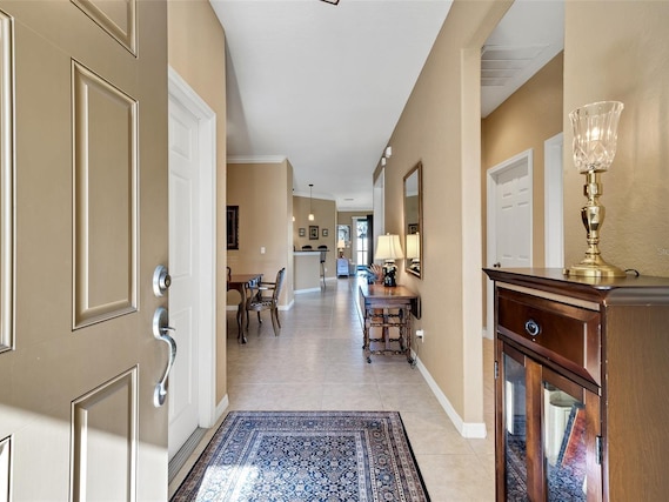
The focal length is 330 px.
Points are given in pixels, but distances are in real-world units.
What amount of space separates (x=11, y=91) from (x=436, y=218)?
2576 millimetres

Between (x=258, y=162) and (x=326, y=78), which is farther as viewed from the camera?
(x=258, y=162)

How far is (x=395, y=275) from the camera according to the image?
4.45 meters

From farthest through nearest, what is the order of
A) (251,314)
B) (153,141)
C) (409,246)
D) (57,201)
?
1. (251,314)
2. (409,246)
3. (153,141)
4. (57,201)

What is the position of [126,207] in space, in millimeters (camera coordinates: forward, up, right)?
(784, 106, -508)

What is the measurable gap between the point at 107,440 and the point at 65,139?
639 mm

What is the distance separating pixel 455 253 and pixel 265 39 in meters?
2.16

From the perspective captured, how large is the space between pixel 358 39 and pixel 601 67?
194cm

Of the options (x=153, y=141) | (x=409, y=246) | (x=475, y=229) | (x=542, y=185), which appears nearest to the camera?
(x=153, y=141)

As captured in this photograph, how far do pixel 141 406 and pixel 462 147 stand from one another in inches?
83.5

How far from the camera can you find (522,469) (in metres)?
1.04

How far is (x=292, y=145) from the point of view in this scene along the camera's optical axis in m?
5.30

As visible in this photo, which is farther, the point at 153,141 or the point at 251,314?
the point at 251,314

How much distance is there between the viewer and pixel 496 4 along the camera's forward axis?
1718mm

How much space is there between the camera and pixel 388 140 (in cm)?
508

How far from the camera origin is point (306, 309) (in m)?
6.40

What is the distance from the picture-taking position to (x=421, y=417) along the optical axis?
7.69 feet

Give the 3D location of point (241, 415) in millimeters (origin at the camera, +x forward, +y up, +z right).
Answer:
(2329, -1178, -667)

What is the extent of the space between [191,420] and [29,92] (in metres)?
2.06

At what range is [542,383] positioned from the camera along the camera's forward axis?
0.94 m

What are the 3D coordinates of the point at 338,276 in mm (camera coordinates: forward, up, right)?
(12590, -991, 117)

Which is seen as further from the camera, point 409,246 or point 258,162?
point 258,162

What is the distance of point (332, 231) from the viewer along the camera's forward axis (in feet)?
36.7
